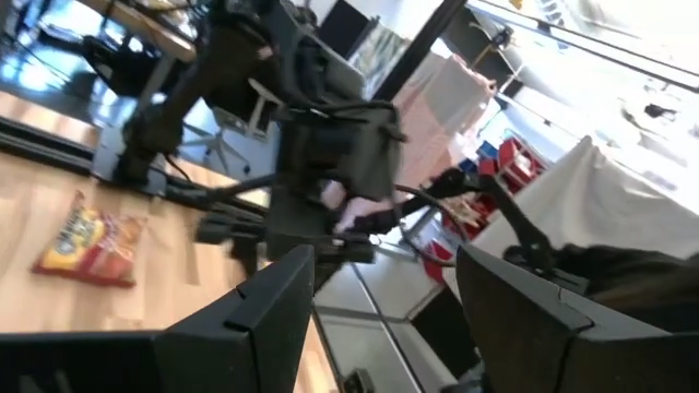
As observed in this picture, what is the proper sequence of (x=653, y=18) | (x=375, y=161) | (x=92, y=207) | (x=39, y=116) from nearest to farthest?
(x=375, y=161) < (x=92, y=207) < (x=39, y=116) < (x=653, y=18)

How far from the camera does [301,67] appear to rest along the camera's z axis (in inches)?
13.42

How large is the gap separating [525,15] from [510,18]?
0.17 m

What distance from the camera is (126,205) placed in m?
0.67

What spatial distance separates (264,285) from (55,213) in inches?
25.90

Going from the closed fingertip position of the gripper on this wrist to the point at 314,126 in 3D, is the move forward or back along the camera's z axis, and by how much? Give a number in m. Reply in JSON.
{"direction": "forward", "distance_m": 0.203}

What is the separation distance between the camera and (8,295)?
0.42m

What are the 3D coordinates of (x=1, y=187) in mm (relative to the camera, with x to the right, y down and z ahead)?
(-532, -20, 530)

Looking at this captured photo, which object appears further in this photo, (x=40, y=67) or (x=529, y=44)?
(x=529, y=44)

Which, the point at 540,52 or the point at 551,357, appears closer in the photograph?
the point at 551,357

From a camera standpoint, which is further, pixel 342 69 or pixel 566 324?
pixel 342 69

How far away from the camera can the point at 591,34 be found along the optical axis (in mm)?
3755

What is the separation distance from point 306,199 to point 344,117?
8.8 centimetres

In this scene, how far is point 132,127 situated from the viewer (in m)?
0.66

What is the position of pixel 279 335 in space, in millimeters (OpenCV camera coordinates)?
(-15, 28, 73)

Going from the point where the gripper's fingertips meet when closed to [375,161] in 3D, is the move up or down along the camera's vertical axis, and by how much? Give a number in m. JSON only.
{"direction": "up", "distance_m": 0.054}

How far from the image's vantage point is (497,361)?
0.08 m

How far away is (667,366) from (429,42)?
115.8 cm

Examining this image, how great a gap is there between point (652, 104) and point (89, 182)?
15.029 feet

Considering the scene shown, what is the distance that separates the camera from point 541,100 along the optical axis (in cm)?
436.6

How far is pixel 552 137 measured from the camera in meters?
4.15

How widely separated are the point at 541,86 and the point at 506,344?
5.06 metres

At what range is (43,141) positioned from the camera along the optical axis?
2.082 feet

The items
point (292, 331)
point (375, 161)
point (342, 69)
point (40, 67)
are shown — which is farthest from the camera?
point (40, 67)

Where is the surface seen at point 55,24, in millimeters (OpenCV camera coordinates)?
(-2014, -1187, 2367)

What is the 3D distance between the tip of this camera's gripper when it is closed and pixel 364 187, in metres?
0.20

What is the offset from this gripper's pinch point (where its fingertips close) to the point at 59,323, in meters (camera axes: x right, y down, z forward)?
(-0.374, 0.134, 0.324)
